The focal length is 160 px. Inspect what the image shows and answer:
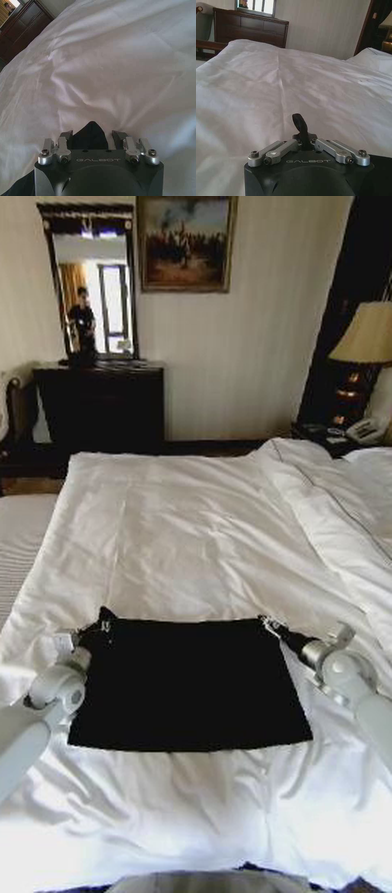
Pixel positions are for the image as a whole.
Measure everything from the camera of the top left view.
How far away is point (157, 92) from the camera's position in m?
0.19

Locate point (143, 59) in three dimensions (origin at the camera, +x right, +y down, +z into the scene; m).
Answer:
(0.072, -0.061, 0.262)

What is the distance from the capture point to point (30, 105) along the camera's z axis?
43.6 cm

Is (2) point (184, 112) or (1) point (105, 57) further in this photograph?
(1) point (105, 57)

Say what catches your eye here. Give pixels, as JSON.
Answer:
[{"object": "black cloth", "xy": [91, 142]}]

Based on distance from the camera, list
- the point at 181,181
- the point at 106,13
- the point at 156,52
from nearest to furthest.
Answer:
the point at 181,181, the point at 156,52, the point at 106,13

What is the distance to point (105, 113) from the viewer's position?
249 mm

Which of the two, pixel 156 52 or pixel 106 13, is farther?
pixel 106 13

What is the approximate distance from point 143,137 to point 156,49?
147mm

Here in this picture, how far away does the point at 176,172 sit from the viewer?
0.457 feet

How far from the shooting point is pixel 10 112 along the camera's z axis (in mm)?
513

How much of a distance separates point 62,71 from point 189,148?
362 mm

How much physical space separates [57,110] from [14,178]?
0.17m

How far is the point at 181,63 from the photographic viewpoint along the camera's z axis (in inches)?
8.04

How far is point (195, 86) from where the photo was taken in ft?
0.53

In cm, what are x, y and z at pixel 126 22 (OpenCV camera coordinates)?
(6.4, -17.1, 36.6)

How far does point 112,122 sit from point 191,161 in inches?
4.31

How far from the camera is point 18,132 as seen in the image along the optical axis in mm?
396
